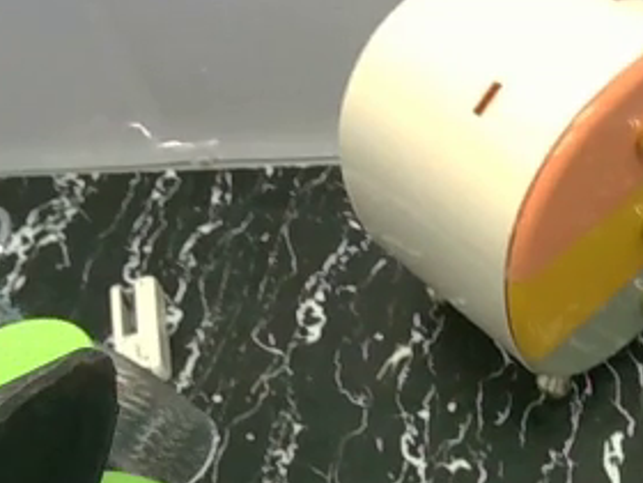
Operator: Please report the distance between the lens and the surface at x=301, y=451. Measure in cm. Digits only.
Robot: 67.0
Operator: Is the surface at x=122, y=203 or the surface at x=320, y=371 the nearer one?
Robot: surface at x=320, y=371
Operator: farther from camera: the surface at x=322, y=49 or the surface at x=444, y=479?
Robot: surface at x=322, y=49
